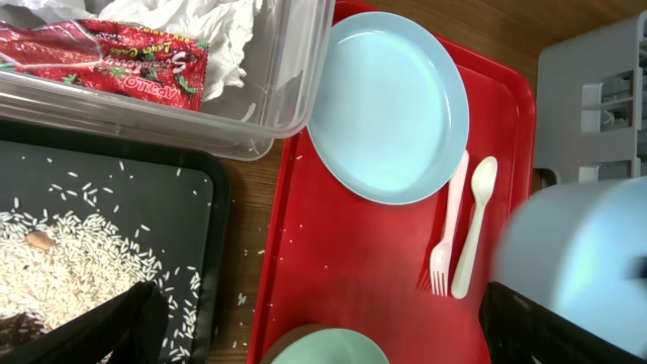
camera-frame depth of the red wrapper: 21.8 cm
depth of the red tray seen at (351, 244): 31.0 cm
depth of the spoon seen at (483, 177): 36.2 cm
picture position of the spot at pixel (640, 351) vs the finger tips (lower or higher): lower
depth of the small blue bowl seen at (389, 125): 32.9 cm
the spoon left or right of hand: right
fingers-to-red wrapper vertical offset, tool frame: up 5.0 cm
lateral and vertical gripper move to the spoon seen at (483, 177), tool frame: right 17.7 cm / down 8.1 cm
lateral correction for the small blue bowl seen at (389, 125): right
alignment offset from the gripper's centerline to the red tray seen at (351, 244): right 2.6 cm / down 11.6 cm
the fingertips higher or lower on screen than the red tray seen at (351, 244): lower
